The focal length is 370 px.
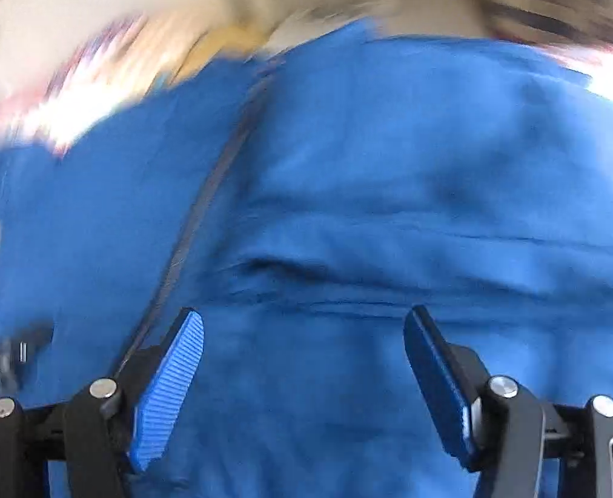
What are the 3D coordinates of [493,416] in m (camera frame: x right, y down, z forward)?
(0.039, 0.036, 0.066)

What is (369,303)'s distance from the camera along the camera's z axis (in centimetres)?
14.5

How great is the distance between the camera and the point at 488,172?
0.16m

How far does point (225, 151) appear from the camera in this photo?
9.80 inches

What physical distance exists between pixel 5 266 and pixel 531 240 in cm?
37.9

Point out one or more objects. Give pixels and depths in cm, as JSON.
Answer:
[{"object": "jacket", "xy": [366, 216], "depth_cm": 17.2}, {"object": "folded sleeve", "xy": [516, 185], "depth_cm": 15.2}]

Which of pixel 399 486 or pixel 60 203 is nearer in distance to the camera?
pixel 399 486

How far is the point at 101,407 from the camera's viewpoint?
65 millimetres

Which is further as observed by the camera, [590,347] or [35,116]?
[35,116]

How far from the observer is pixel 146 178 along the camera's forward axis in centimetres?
26.2

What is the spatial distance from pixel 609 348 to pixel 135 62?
3.255 feet

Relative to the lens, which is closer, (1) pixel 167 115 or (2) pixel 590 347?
(2) pixel 590 347

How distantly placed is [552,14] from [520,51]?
522mm

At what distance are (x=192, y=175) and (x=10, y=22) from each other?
5.516ft

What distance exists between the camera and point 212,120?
0.28m

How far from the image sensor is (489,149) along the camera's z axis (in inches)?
6.62

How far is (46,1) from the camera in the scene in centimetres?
92.5

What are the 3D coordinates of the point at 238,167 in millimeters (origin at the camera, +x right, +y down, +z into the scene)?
(-44, -52, 232)
